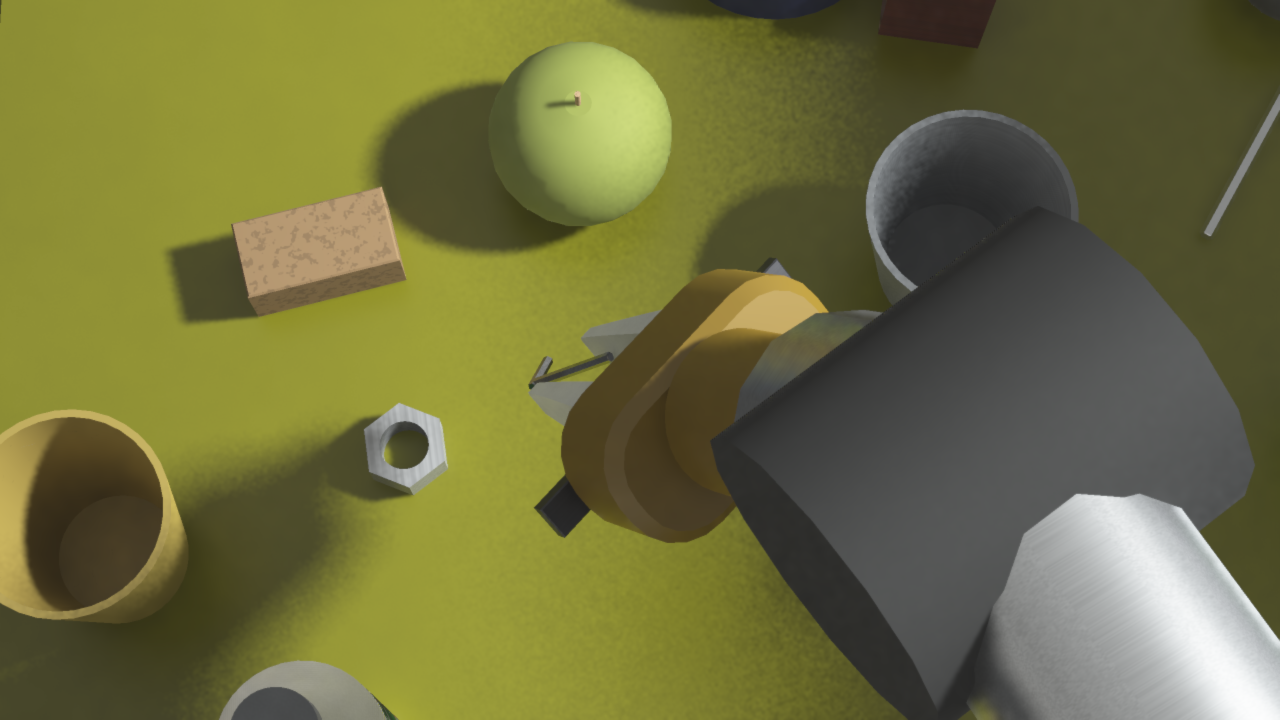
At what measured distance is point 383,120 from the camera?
987 millimetres

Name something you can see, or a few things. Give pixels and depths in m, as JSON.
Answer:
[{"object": "cup", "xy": [86, 521], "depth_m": 0.936}, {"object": "box", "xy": [318, 252], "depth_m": 0.940}]

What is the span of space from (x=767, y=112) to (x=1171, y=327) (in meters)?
0.432

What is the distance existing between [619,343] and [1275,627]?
1.051 ft

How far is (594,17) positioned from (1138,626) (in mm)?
517

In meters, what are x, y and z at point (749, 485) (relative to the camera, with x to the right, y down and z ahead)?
(0.030, 0.035, 0.611)

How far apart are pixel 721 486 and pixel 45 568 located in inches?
13.54

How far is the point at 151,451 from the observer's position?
84.9cm

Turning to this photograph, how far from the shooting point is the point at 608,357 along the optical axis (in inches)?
32.74

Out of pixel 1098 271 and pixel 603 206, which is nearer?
pixel 1098 271

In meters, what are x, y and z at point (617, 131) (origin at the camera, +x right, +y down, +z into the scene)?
(-0.009, -0.095, 0.913)

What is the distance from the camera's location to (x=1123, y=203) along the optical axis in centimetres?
97.8

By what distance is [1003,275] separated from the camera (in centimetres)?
59.4

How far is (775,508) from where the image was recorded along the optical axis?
0.598 m

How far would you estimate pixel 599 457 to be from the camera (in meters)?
0.725

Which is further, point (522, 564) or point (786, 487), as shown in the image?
point (522, 564)

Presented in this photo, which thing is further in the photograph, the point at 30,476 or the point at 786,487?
the point at 30,476

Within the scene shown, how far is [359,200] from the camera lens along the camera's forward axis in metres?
0.946
